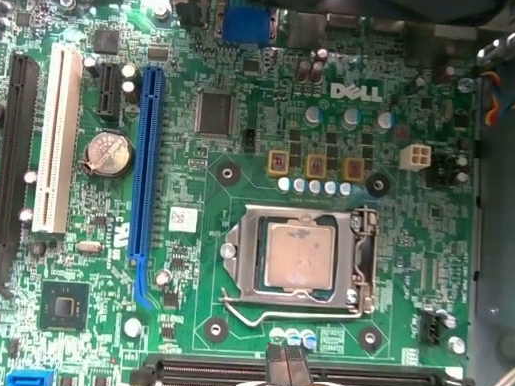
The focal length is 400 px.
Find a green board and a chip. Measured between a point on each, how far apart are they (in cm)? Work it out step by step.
Green board: pixel (425, 223), depth ≈ 19.7 cm
Chip: pixel (65, 300), depth ≈ 18.5 cm
Difference in the image plane ≈ 17.8 cm
Depth difference = 19.7 − 18.5 = 1.2 cm
Straight-line distance = √(difference in the image plane² + depth difference²) = √(17.8² + 1.2²) = 17.8 cm
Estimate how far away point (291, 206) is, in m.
0.194
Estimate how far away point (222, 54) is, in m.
0.197
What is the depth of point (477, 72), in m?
0.202
